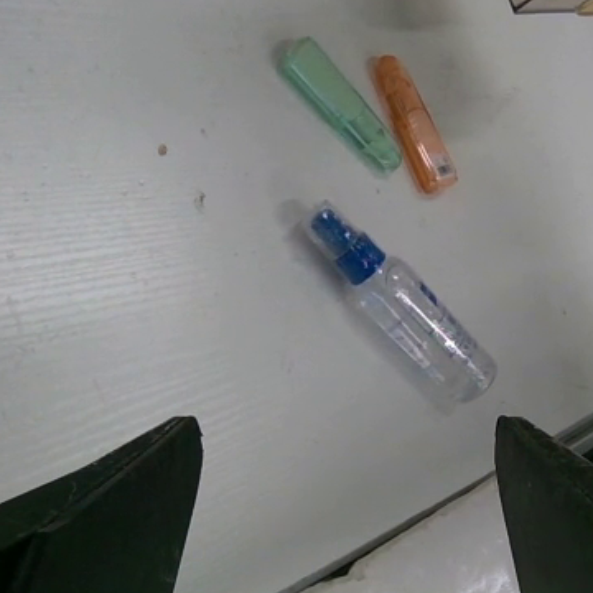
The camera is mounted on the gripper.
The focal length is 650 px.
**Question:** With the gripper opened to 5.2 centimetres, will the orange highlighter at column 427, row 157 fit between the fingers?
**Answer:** Yes

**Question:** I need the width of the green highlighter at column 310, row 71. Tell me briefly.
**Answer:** To grasp the green highlighter at column 310, row 71, the gripper must open about 2.4 centimetres.

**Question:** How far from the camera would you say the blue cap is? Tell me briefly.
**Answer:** The estimated depth of the blue cap from the camera is 32.1 centimetres.

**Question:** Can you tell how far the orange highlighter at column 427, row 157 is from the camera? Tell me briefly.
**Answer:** The orange highlighter at column 427, row 157 sits 37.8 centimetres from the camera.

